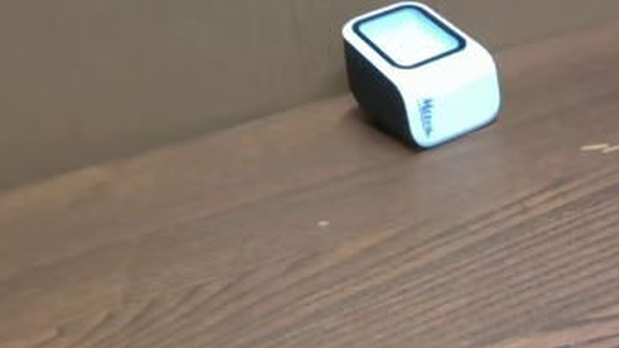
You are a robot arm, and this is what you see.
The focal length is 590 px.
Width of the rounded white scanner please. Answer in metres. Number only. 0.115
